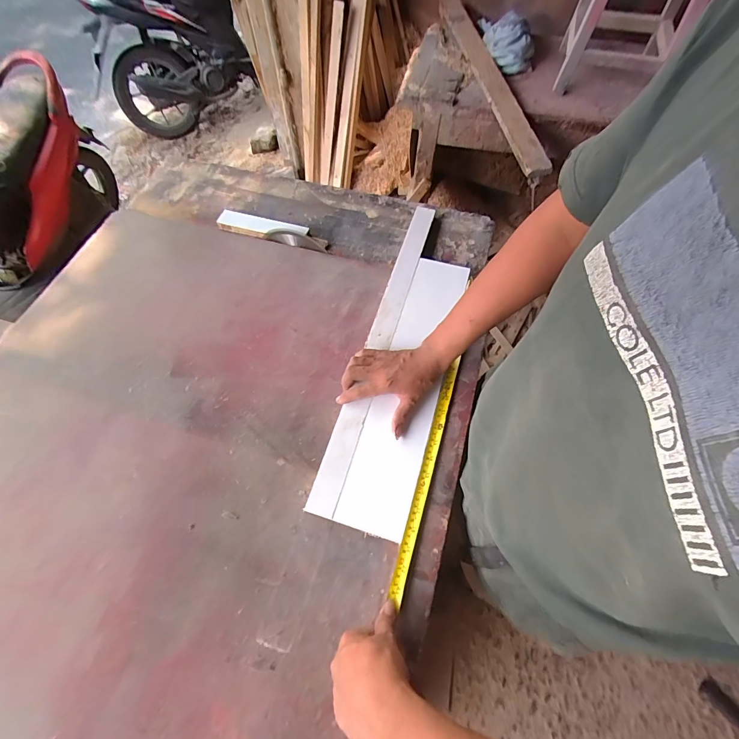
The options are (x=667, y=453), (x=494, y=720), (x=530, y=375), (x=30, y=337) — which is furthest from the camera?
(x=494, y=720)

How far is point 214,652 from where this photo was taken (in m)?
0.474

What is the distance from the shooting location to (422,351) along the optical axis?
587 millimetres

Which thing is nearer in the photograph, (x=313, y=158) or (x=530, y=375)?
(x=530, y=375)

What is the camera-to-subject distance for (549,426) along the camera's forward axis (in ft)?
0.987

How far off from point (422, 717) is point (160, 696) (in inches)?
13.41

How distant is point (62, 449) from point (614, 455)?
753mm

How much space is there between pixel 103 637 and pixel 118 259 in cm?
69.2

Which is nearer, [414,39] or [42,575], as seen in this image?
[42,575]

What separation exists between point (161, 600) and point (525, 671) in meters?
1.182

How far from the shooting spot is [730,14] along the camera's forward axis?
20.3 centimetres

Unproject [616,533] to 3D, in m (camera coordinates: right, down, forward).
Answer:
(0.166, 0.110, 0.254)

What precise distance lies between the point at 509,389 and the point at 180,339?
0.594 m

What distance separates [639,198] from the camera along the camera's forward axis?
22.0 cm

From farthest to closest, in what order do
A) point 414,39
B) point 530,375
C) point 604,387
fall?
point 414,39, point 530,375, point 604,387

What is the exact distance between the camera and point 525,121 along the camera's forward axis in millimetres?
1148

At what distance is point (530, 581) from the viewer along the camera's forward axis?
1.234 feet

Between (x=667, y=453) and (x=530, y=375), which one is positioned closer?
(x=667, y=453)

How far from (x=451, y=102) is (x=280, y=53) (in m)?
1.088

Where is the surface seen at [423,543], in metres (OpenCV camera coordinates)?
(0.072, 0.233, 0.508)

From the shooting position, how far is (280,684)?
0.458 meters

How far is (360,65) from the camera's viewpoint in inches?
59.40

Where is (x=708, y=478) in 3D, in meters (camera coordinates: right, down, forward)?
(0.158, 0.051, 0.177)
